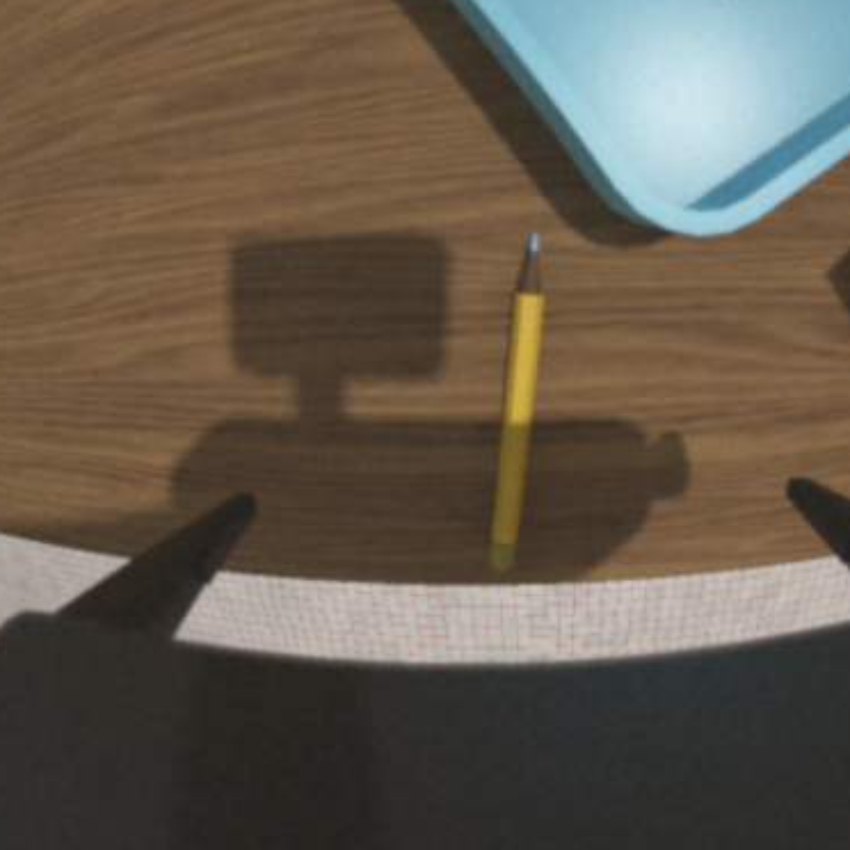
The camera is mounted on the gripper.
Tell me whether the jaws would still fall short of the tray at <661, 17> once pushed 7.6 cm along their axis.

Nope.

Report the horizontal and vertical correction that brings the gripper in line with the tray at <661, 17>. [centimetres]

right by 3.6; up by 10.2

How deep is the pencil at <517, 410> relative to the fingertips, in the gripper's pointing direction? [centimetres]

4.7

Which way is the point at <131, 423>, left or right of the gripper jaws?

left

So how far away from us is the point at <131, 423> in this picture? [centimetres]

17.2

